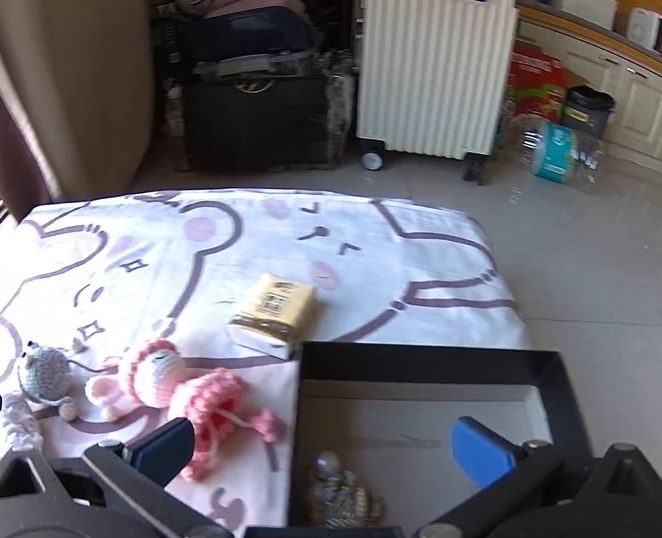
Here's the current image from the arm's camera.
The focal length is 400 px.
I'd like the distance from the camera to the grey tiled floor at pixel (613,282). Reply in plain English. 717 mm, roughly.
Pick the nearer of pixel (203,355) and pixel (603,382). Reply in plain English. Pixel (203,355).
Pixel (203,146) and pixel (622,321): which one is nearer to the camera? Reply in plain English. pixel (622,321)
